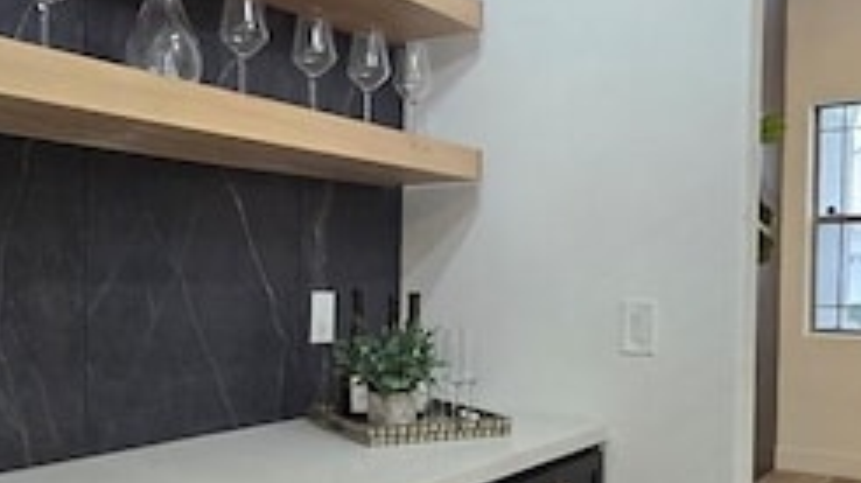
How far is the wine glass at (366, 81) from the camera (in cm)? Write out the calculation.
Edges: (368, 31), (368, 121)
Actual span ≈ 22.1 cm
Span in pixels = 121 - 31 = 90 px
Focal length ≈ 940 px
Distance from the camera = focal length × actual span / span in pixels = 940 × 22.1 / 90 = 230.8 cm
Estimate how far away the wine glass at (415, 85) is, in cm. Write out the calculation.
Edges: (413, 41), (413, 130)
Actual span ≈ 22.5 cm
Span in pixels = 130 - 41 = 89 px
Distance from the camera = focal length × actual span / span in pixels = 940 × 22.5 / 89 = 237.6 cm
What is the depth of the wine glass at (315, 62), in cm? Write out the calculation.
Edges: (314, 16), (314, 108)
Actual span ≈ 21.4 cm
Span in pixels = 108 - 16 = 92 px
Distance from the camera = focal length × actual span / span in pixels = 940 × 21.4 / 92 = 218.7 cm
